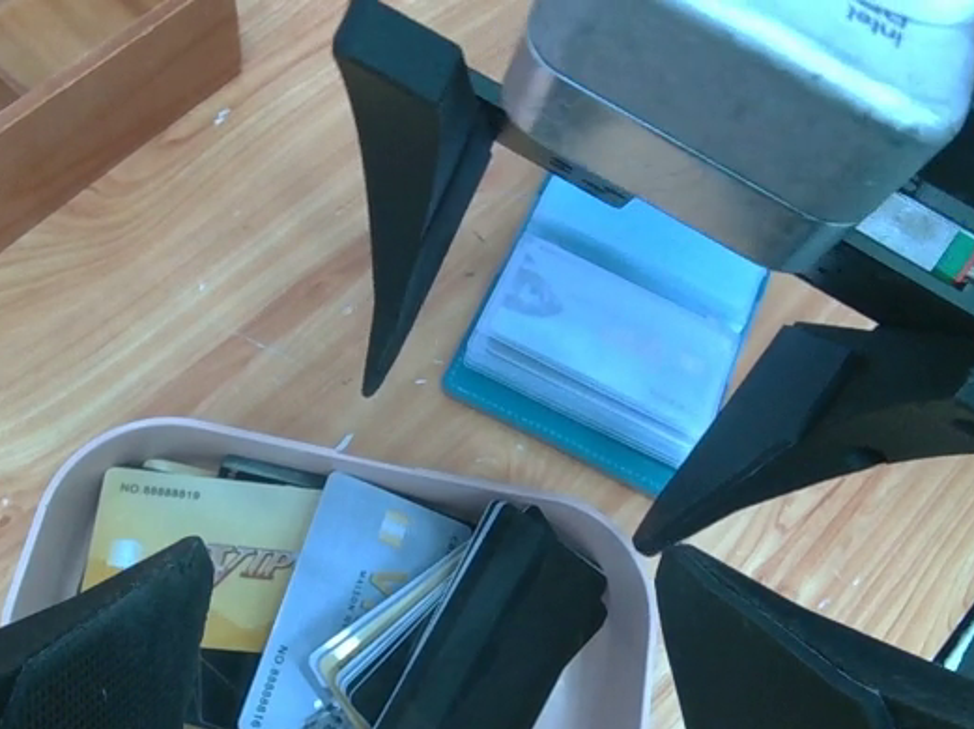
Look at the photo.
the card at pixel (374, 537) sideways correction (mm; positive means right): -21
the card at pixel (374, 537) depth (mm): 264
